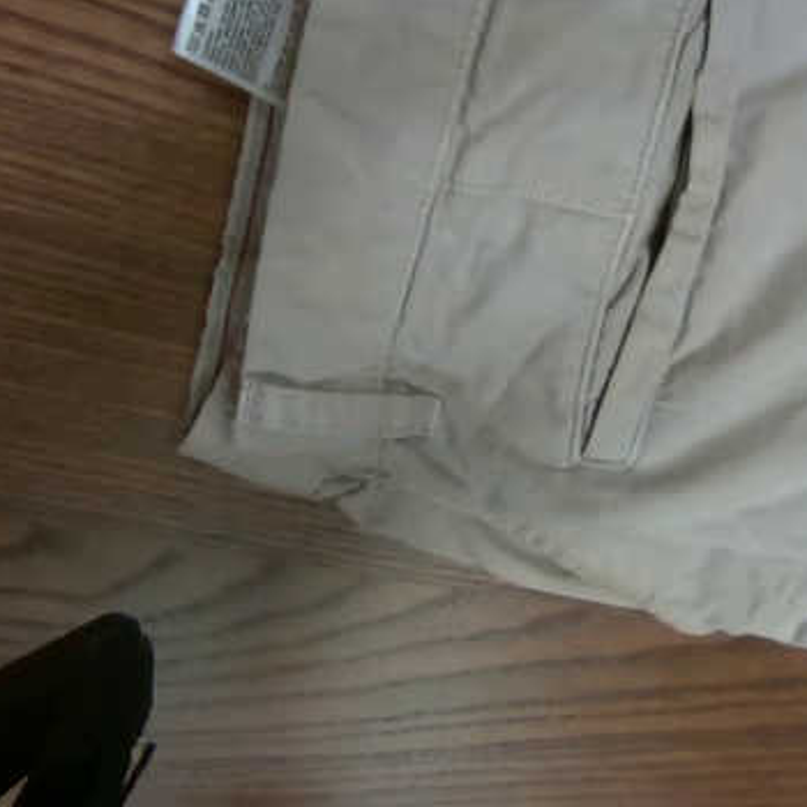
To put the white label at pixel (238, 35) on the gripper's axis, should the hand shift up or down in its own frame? Shift up.
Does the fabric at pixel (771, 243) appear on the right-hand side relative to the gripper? Yes.
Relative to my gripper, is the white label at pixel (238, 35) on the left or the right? Looks like left.
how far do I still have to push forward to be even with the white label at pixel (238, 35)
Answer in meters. Approx. 0.134 m.
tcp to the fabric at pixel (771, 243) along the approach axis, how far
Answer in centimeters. The fabric at pixel (771, 243): 14.0 cm.
